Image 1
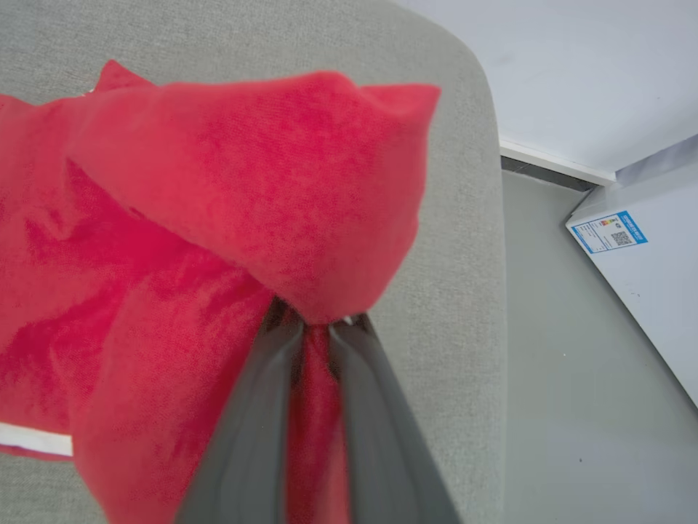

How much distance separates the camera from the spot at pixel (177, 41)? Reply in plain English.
Somewhere near 8.4 inches.
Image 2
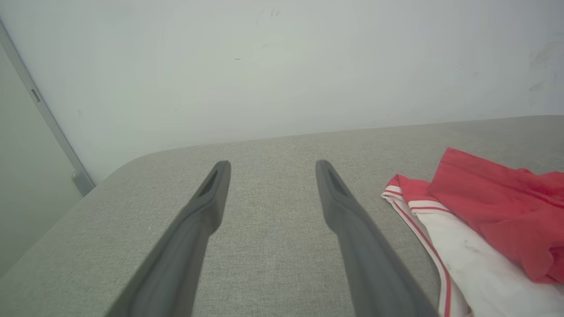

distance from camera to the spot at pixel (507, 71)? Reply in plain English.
Around 22.8 inches.
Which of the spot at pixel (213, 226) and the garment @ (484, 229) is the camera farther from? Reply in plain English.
It's the garment @ (484, 229).
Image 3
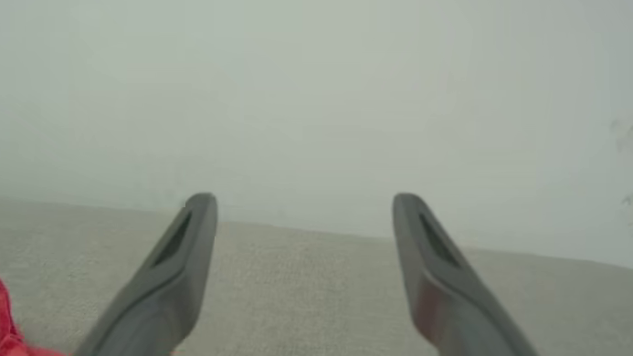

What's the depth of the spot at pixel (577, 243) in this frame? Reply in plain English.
25.0 inches.
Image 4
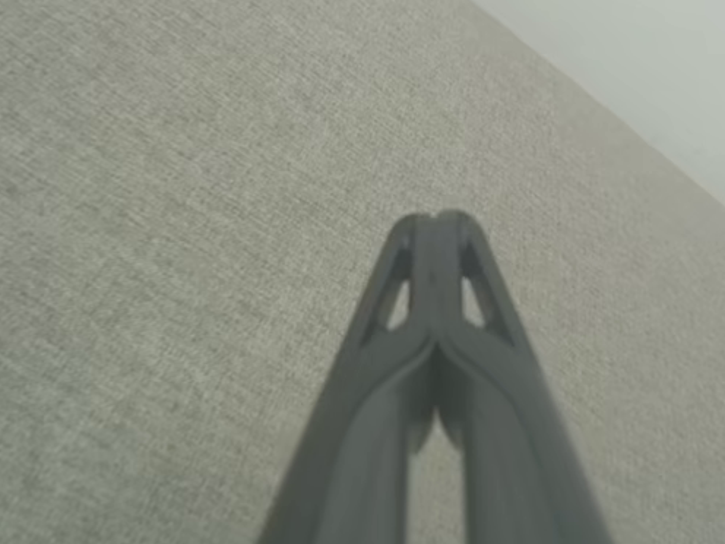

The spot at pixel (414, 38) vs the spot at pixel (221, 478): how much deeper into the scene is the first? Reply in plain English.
by 6.4 inches
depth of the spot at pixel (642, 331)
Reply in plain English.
Somewhere near 12.4 inches.
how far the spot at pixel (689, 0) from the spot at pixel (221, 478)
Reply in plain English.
~22.5 inches
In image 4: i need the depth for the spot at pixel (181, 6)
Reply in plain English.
Approximately 10.4 inches.
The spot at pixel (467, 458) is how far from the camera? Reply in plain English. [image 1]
I'd say 9.3 inches.
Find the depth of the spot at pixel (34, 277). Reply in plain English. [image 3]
Approximately 15.0 inches.
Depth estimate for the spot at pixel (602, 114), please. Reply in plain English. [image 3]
Roughly 22.5 inches from the viewpoint.
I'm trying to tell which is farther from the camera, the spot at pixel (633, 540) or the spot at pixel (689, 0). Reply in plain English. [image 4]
Farther: the spot at pixel (689, 0)
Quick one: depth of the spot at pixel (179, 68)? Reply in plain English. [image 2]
That's 23.0 inches.
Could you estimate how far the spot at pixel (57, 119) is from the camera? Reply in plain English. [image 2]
About 26.0 inches from the camera.
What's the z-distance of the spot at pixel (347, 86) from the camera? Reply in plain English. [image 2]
23.8 inches, roughly.
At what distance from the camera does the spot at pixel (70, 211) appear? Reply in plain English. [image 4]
I'd estimate 7.9 inches.
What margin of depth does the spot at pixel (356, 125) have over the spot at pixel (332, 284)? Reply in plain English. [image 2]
18.2 inches behind.
